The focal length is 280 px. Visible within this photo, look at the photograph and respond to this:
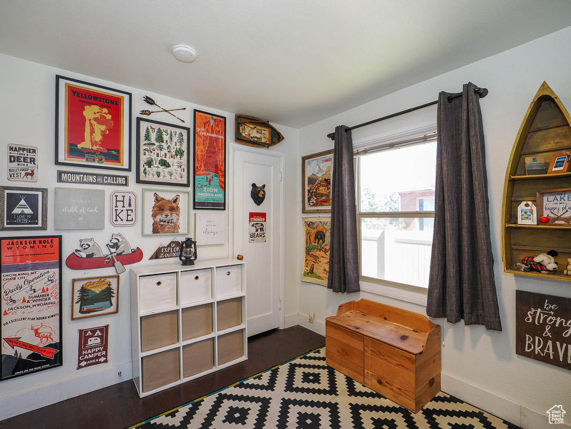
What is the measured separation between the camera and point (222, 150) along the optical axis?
9.73 feet

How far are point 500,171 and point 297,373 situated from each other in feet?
7.29

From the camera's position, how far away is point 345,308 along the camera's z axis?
9.12 ft

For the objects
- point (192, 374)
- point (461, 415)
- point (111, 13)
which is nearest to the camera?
point (111, 13)

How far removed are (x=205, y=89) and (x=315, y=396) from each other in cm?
267

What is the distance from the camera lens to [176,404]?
2.05 m

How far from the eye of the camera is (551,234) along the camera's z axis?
173cm

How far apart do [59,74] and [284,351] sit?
306cm

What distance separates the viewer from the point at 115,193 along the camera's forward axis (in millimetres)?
2354

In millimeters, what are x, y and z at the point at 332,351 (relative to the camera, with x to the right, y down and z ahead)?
(420, 1234, 2541)

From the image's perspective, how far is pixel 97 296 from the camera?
2.26 m

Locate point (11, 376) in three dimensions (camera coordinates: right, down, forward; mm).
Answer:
(-1885, 1113, 1943)

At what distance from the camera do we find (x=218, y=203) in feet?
9.62

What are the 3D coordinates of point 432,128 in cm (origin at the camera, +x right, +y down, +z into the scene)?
(120, -70, 230)

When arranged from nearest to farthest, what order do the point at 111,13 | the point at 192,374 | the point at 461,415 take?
the point at 111,13
the point at 461,415
the point at 192,374

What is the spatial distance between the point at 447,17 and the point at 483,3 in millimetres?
168

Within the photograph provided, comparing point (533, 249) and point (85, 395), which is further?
point (85, 395)

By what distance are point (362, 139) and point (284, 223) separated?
1323mm

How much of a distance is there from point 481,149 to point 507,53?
667mm

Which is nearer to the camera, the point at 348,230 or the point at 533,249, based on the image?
the point at 533,249

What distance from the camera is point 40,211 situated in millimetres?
2057

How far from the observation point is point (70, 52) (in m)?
1.92

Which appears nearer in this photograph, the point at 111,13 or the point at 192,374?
the point at 111,13
